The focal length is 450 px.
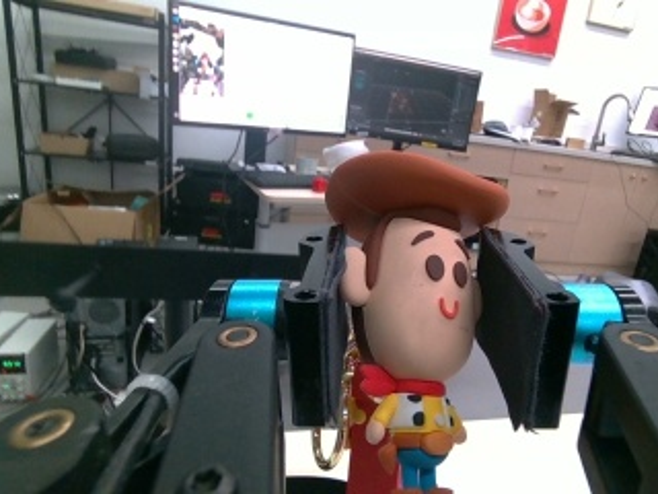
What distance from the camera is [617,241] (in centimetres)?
283.2

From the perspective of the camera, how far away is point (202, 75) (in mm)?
1441

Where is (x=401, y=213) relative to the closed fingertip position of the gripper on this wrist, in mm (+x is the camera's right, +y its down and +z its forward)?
(-1, -15, 7)

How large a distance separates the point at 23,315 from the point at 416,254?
5.573ft

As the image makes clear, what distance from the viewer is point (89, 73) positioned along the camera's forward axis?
8.404ft

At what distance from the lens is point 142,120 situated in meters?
2.83

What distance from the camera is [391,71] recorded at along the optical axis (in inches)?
66.87

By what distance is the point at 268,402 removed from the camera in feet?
0.19

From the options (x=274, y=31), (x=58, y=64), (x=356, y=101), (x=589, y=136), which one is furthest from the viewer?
(x=589, y=136)

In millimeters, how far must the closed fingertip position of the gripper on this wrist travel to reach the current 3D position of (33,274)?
168

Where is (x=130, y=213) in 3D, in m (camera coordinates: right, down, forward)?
(-0.927, -0.160, 2.181)

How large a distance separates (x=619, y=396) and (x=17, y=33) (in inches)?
129.42

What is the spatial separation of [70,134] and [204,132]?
71.4cm

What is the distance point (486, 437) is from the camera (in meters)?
0.39

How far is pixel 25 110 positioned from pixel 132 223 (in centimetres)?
113.5

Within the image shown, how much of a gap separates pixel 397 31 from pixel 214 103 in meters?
1.72

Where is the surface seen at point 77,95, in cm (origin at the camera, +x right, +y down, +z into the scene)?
(-147.7, -89.2, 275.0)

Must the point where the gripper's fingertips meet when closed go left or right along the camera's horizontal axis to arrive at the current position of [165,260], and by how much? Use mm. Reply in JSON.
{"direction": "left", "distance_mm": 93}

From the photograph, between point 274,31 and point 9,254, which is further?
point 274,31

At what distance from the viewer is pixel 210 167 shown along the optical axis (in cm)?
263.5

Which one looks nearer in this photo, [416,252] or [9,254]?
[416,252]

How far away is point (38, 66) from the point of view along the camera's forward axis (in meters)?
2.64

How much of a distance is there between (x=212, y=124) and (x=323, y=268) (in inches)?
59.51

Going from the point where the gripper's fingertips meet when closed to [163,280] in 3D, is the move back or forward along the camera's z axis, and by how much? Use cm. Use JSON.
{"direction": "forward", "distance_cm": 9.6}

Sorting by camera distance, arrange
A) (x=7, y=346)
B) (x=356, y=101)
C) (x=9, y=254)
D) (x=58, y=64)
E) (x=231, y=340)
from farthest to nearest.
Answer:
(x=58, y=64)
(x=356, y=101)
(x=7, y=346)
(x=9, y=254)
(x=231, y=340)

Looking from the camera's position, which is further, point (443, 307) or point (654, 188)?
point (654, 188)

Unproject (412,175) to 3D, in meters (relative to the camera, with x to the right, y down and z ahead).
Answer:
(0.021, -0.018, 0.110)
